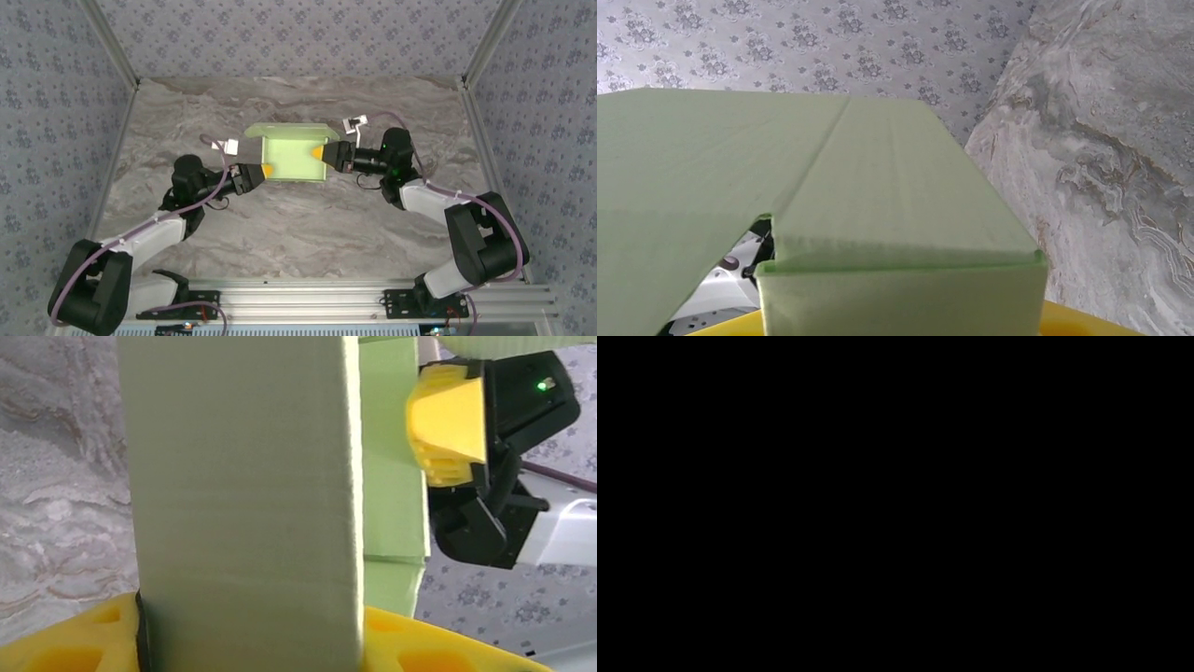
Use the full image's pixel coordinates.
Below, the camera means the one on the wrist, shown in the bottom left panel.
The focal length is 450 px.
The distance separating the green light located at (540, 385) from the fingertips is 27.4 centimeters.
